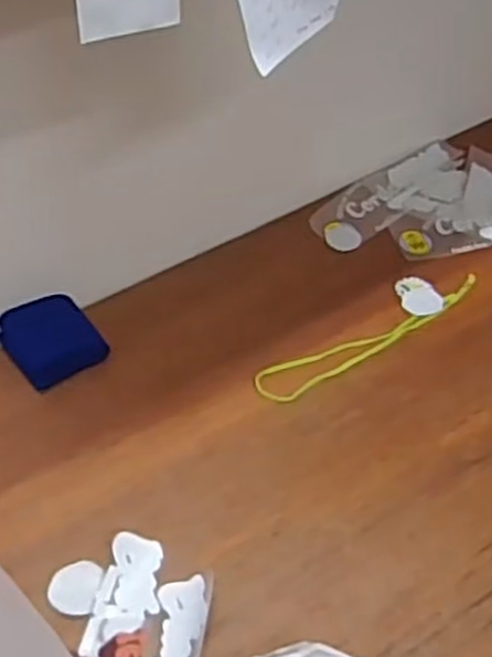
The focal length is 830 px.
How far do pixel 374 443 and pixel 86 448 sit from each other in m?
0.354

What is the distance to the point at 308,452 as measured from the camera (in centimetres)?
100.7

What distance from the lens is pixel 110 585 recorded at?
0.884 m

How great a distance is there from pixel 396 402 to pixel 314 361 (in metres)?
0.121

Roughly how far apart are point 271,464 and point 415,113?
0.714 m

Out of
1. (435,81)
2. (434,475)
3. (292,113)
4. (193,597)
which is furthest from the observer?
(435,81)

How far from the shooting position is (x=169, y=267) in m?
1.233

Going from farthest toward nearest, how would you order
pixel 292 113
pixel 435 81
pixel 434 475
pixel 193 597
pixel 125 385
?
pixel 435 81 > pixel 292 113 > pixel 125 385 > pixel 434 475 > pixel 193 597

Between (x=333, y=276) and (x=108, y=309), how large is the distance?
0.331 m

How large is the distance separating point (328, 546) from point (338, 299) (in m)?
0.397

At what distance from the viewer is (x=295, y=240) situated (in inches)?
50.36

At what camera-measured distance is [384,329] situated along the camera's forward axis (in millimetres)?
1147

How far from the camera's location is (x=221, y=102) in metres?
1.151

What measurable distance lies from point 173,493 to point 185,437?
3.15 inches

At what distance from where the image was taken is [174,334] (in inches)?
44.74

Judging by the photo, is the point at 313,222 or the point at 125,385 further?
the point at 313,222

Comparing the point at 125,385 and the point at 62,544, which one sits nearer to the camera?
the point at 62,544

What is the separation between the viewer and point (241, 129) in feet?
3.894

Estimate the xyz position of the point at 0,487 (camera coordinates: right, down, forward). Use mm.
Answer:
(-291, 190, 994)

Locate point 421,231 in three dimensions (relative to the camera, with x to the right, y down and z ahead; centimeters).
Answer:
(27.9, -15.2, 130.1)

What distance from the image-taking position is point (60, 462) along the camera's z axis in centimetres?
101.3

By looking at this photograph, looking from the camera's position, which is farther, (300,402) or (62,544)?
(300,402)

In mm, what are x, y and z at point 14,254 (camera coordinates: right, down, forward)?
(-302, -96, 1103)
